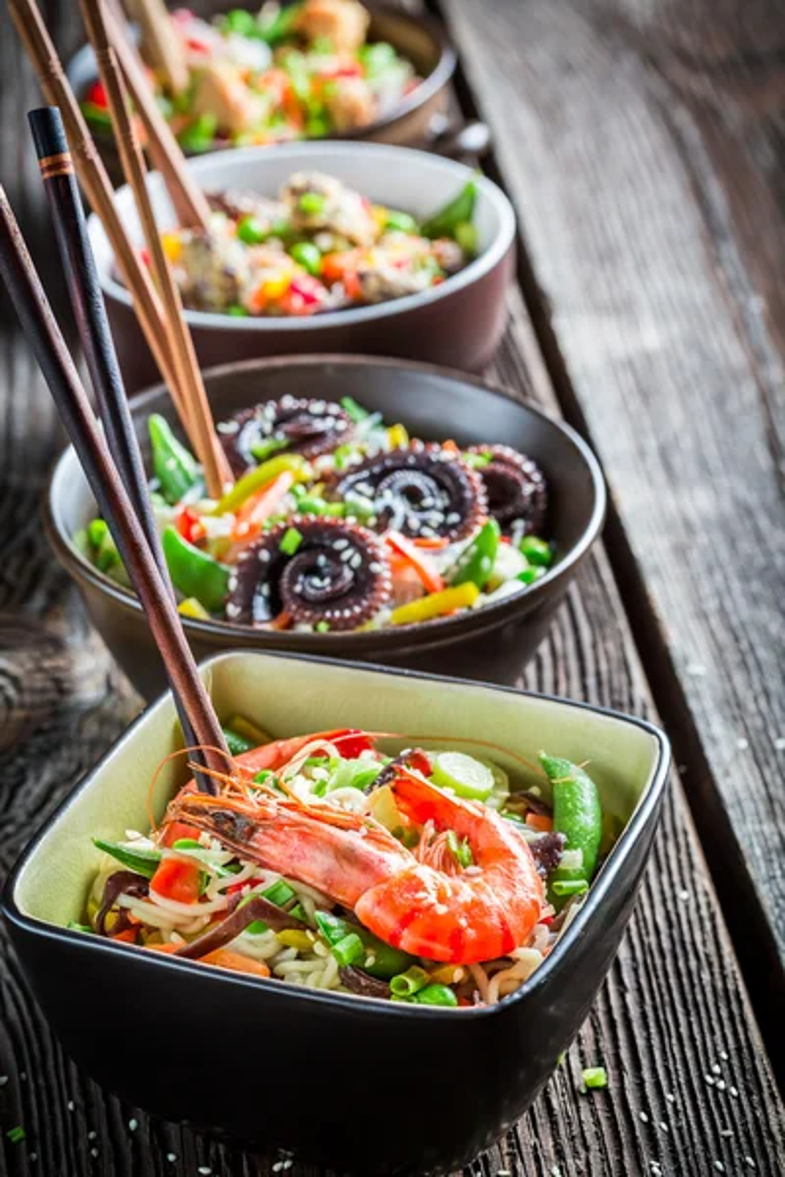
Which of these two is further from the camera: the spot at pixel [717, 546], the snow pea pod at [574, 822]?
the spot at pixel [717, 546]
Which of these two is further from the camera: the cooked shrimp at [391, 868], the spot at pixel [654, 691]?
the spot at pixel [654, 691]
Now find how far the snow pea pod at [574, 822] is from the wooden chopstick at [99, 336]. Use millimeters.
171 mm
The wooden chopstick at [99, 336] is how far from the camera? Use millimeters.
572 mm
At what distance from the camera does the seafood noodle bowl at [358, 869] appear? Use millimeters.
569 mm
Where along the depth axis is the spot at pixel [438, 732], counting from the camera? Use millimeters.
636 mm
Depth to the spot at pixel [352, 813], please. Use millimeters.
588 mm
